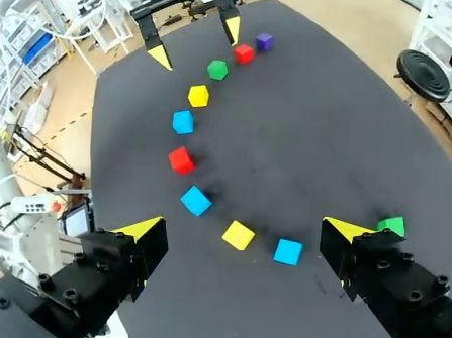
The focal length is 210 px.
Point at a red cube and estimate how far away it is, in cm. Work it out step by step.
Location: (182, 163)
Edges: (175, 150), (186, 173)
Span in pixels = sqrt((186 - 175)^2 + (173 - 150)^2) = 25 px
True span ≈ 4.2 cm
Depth = focal length * true span / span in pixels = 210 * 4.2 / 25 = 35.3 cm
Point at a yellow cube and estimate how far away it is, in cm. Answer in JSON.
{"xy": [239, 236], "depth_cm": 26.2}
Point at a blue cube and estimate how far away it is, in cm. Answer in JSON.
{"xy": [194, 199], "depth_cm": 29.7}
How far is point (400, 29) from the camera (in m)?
1.679
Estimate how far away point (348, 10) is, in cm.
190.9
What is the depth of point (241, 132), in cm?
37.8
